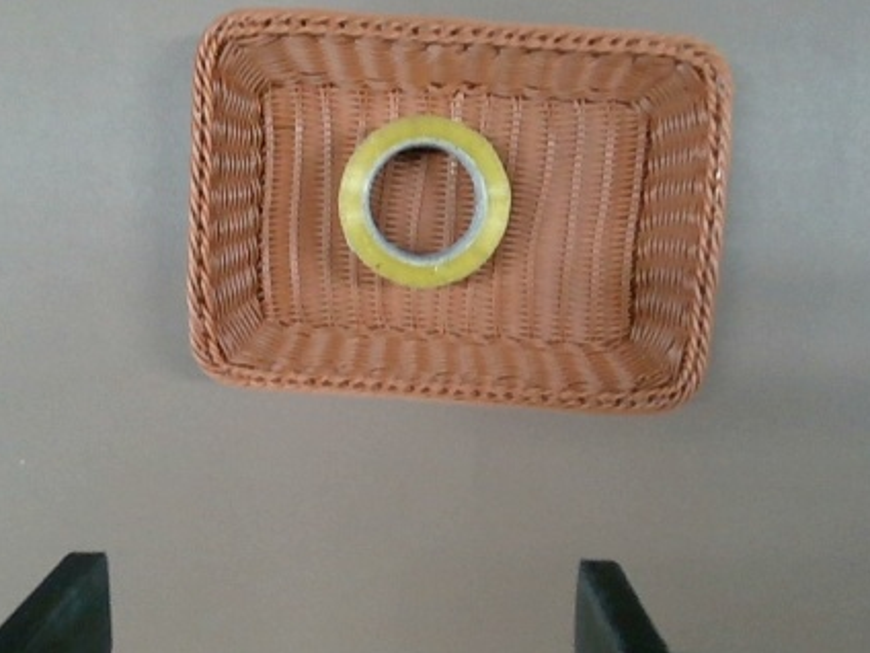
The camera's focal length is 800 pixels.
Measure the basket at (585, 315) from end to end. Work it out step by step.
True span ≈ 34.4 cm
Edge pixels: (192, 191), (720, 229)
Apparent span = √((720 - 192)² + (229 - 191)²) = 529 px
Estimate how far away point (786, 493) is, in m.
0.602
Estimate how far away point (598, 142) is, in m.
0.568
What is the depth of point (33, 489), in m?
0.612
